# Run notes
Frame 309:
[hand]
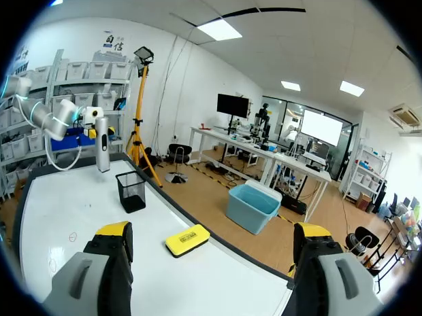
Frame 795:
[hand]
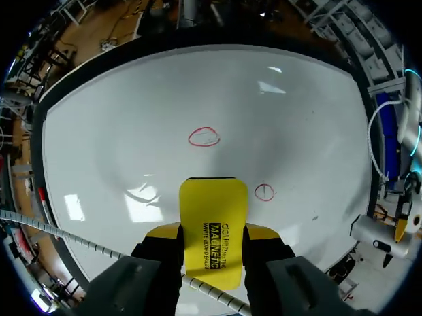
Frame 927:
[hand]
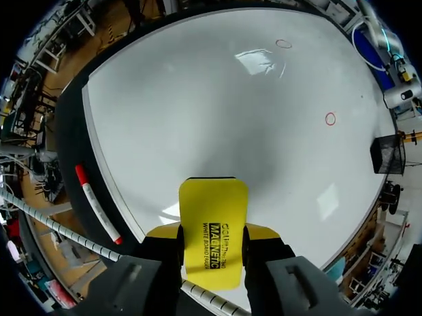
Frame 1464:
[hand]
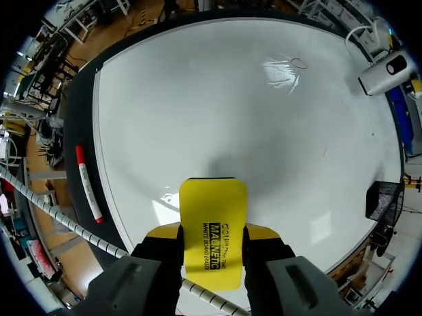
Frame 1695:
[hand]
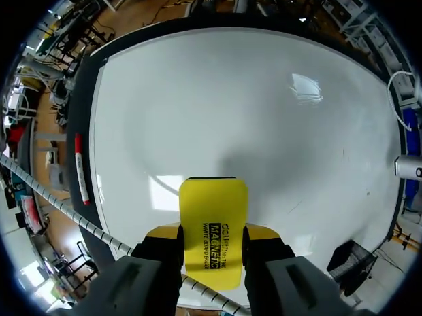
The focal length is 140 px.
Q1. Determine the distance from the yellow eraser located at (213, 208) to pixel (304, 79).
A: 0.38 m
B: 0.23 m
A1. B: 0.23 m

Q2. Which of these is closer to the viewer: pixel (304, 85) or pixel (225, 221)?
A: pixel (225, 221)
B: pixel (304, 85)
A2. A: pixel (225, 221)

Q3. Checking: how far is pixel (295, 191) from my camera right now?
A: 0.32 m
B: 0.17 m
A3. B: 0.17 m

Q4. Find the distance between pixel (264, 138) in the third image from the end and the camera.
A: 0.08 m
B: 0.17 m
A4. B: 0.17 m

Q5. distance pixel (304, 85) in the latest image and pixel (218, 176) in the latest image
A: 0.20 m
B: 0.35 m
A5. A: 0.20 m

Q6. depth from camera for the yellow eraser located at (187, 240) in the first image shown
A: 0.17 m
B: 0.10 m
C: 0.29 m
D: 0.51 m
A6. C: 0.29 m

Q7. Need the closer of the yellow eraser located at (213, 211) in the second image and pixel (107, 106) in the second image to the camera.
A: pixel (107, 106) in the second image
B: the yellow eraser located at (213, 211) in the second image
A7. B: the yellow eraser located at (213, 211) in the second image

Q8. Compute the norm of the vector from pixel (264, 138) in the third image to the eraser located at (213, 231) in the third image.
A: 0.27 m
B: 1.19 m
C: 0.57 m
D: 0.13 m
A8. D: 0.13 m

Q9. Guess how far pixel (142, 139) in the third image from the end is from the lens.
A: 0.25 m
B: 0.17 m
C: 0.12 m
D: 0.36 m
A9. B: 0.17 m

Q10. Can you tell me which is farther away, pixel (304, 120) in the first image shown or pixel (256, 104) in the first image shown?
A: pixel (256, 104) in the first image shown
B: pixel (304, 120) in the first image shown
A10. A: pixel (256, 104) in the first image shown

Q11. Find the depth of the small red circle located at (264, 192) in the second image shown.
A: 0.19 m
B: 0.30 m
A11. A: 0.19 m

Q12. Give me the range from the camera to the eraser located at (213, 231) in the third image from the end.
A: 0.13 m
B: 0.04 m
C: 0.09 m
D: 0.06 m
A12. C: 0.09 m

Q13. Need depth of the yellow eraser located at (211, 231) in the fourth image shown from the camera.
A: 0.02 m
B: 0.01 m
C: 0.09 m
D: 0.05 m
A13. C: 0.09 m

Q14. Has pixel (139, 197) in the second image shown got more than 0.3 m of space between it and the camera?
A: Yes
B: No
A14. B: No

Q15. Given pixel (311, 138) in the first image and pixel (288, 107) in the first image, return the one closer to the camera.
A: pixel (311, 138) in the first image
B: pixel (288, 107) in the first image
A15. A: pixel (311, 138) in the first image

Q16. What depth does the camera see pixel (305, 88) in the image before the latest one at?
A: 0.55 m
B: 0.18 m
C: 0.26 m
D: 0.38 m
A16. B: 0.18 m

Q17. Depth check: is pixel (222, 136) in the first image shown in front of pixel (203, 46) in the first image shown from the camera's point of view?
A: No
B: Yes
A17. B: Yes

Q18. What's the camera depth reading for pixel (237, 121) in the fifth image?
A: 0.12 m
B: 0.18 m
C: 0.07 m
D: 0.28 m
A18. B: 0.18 m

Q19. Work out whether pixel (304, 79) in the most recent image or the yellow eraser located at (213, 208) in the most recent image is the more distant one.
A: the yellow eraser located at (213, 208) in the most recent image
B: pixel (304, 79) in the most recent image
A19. B: pixel (304, 79) in the most recent image

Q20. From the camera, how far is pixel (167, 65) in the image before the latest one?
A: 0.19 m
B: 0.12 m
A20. A: 0.19 m

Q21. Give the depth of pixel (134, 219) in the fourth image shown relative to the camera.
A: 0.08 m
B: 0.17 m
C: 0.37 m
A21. B: 0.17 m

